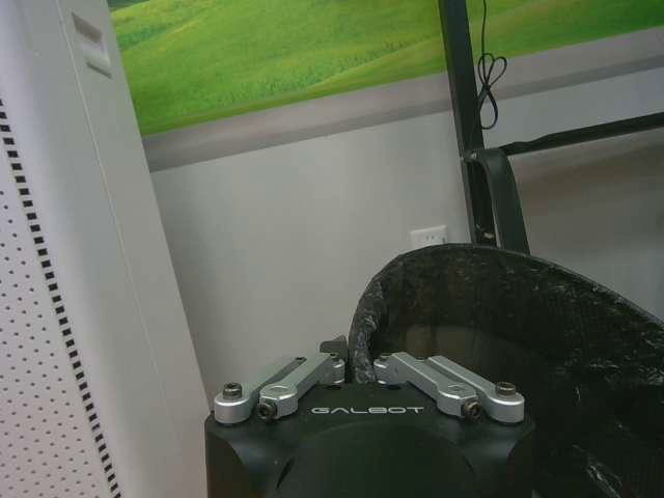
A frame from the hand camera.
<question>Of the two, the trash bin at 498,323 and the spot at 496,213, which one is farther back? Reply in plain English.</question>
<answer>Between the trash bin at 498,323 and the spot at 496,213, the more distant from the lens is the spot at 496,213.</answer>
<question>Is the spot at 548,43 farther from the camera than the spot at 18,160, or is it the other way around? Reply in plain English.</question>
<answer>When the spot at 548,43 and the spot at 18,160 are compared by camera distance, the farther is the spot at 548,43.</answer>
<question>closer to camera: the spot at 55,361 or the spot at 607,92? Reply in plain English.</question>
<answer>When the spot at 55,361 and the spot at 607,92 are compared by distance to the camera, the closer is the spot at 55,361.</answer>
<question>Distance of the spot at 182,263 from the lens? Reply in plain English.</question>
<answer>Relative to the camera, the spot at 182,263 sits at a depth of 101.1 cm.</answer>
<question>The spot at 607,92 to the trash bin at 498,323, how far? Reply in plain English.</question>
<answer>The trash bin at 498,323 lies at a distance from the spot at 607,92 of about 89.2 cm.</answer>
